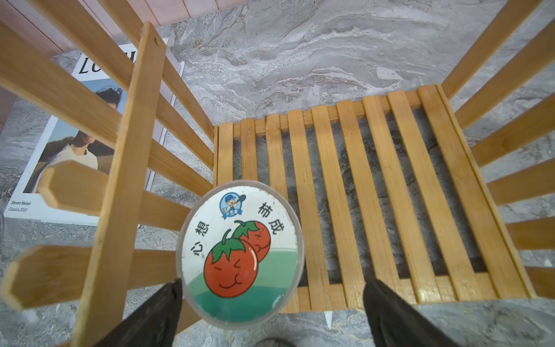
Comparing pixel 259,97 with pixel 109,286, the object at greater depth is pixel 259,97.
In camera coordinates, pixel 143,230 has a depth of 249 mm.
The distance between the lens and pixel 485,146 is 181 mm.
